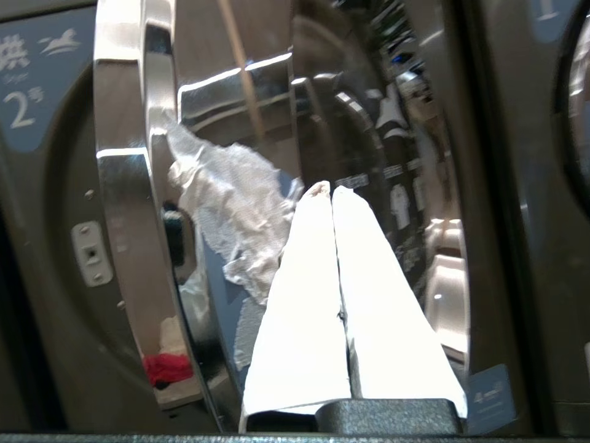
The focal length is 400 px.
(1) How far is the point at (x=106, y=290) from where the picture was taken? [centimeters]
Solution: It's roughly 52.9 centimeters from the lens.
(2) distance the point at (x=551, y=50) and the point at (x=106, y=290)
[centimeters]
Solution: Roughly 68.2 centimeters in a straight line.
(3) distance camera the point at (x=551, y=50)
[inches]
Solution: Around 21.6 inches.
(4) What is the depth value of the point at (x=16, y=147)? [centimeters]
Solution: Around 49.4 centimeters.
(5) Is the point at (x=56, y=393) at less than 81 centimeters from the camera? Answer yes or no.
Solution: Yes.
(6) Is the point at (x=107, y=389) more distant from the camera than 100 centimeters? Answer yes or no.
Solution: No.
